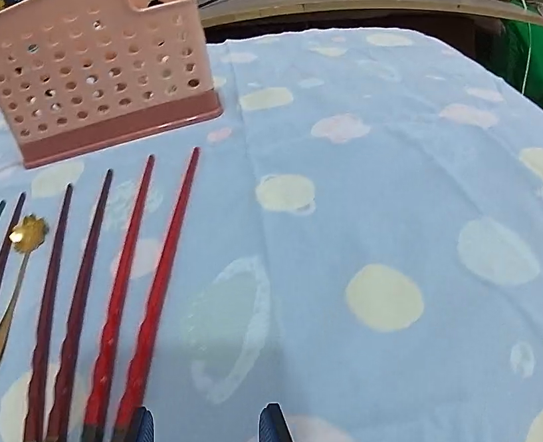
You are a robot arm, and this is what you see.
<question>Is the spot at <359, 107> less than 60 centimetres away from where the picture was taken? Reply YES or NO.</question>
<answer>YES</answer>
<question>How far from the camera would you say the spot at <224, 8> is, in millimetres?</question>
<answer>686 millimetres</answer>
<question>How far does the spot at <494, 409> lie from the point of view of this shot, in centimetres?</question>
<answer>12.4 centimetres</answer>
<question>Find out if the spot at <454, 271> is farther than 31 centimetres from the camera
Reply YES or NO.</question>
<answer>NO</answer>
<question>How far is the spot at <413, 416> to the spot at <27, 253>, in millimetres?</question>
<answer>235 millimetres</answer>
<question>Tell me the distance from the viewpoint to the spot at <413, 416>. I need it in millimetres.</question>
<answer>127 millimetres</answer>
